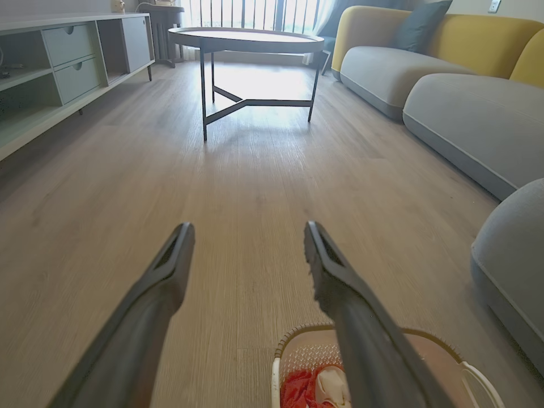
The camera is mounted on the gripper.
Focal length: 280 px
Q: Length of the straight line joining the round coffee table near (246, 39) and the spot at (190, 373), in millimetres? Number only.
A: 1186
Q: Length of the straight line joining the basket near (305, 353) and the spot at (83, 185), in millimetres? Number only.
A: 972
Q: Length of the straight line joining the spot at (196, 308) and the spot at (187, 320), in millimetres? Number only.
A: 34
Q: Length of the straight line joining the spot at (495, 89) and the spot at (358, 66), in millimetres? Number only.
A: 1172
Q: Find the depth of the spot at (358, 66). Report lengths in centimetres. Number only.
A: 215.5
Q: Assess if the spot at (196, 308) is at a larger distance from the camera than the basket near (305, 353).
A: yes
